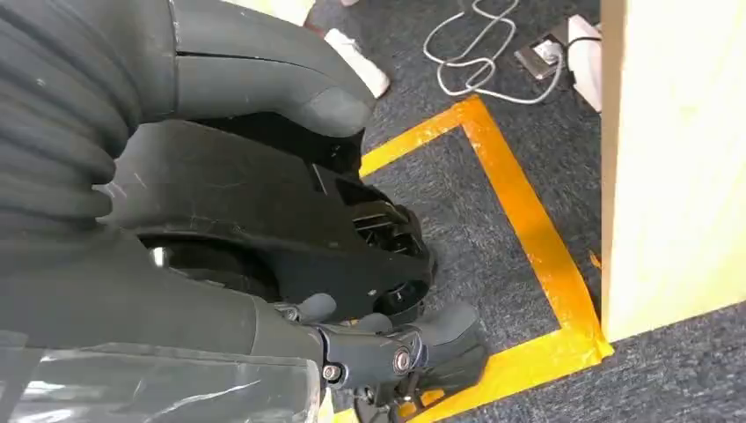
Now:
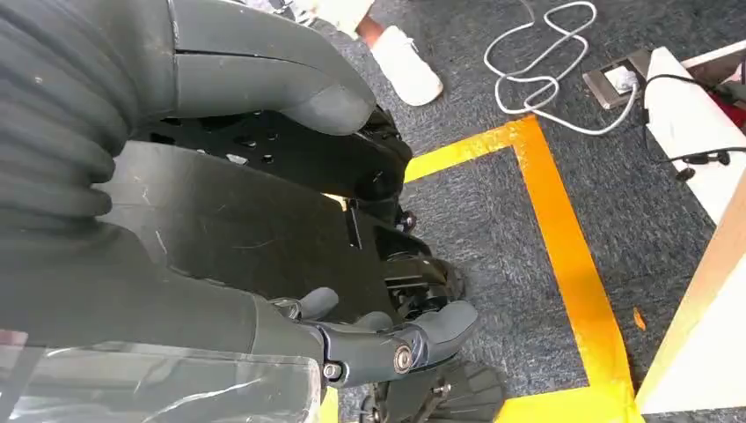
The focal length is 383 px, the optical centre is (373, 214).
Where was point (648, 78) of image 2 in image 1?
[568, 44]
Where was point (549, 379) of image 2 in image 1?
[525, 329]
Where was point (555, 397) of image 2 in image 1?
[532, 345]
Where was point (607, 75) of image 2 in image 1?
[535, 50]
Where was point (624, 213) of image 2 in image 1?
[568, 169]
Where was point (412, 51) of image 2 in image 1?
[355, 51]
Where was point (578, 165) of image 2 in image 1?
[522, 132]
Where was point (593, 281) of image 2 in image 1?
[551, 234]
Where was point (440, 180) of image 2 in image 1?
[399, 167]
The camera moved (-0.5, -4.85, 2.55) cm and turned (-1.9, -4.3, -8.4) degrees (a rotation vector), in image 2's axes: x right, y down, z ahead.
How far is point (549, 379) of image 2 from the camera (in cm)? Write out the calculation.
In image 1: (525, 329)
Lens distortion: small
Without the rotation = (525, 329) rotated by (1.9, 4.3, 8.4) degrees = (539, 342)
Parallax in y = 342 - 379 = -37 px
Pixels from centre = 342 - 214 = 128 px
Depth = (focal length * move down - pixels from centre * move ahead) / parallax = (383 * (-4.85) - 128 * 2.55) / (-37) = (-1857.55 - 326.4) / (-37) = -2183.95 / (-37) = 59.0 cm
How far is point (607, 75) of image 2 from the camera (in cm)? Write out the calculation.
In image 1: (535, 50)
Lens distortion: small
Without the rotation = (535, 50) rotated by (1.9, 4.3, 8.4) degrees = (597, 57)
Parallax in y = 57 - 75 = -18 px
Pixels from centre = 57 - 214 = -157 px
Depth = (focal length * move down - pixels from centre * move ahead) / parallax = (383 * (-4.85) - (-157) * 2.55) / (-18) = (-1857.55 - (-400.35)) / (-18) = -1457.2 / (-18) = 81.0 cm
